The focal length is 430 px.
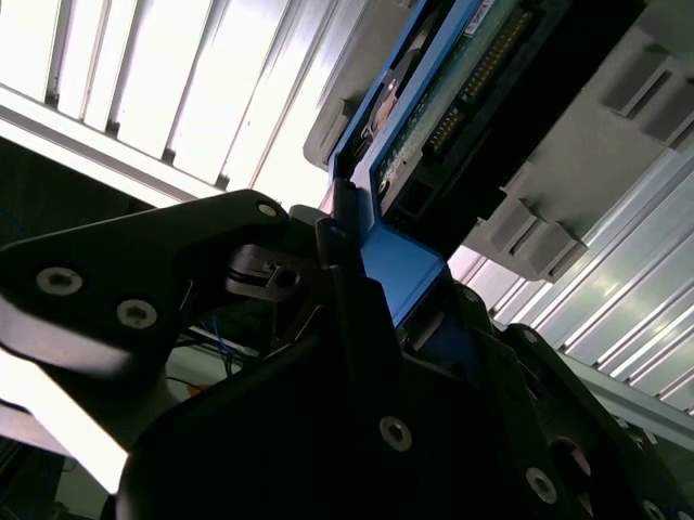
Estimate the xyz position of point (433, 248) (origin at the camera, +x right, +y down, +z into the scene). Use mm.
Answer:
(26, -3, 126)

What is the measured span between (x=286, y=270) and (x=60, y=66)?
0.26 meters

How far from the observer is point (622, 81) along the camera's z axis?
0.26 metres

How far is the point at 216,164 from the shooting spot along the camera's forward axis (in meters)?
0.30

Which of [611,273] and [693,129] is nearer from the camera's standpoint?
[693,129]

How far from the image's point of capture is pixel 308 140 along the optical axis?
282mm

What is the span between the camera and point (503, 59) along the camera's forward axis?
0.10m

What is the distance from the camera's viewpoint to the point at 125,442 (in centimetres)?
6.2

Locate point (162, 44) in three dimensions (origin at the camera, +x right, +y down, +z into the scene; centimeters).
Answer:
(-11.3, -13.1, 26.2)

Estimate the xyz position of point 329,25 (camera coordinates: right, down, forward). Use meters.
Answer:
(-0.010, -0.138, 0.254)

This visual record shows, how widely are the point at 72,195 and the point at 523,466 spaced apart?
1442 mm

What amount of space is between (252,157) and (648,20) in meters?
0.25

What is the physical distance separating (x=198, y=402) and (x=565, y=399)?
0.09 meters

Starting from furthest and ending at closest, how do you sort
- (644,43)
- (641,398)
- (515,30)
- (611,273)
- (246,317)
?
(246,317) > (641,398) > (611,273) > (644,43) > (515,30)

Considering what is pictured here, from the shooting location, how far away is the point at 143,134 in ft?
0.95

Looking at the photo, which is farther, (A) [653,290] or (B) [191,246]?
(A) [653,290]

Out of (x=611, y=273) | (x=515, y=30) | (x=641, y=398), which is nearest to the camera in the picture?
(x=515, y=30)

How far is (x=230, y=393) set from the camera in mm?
68

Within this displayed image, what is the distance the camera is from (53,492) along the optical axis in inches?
72.74

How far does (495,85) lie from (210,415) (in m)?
0.10

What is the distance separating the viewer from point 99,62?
10.56 inches

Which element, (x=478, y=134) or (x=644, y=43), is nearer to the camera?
(x=478, y=134)
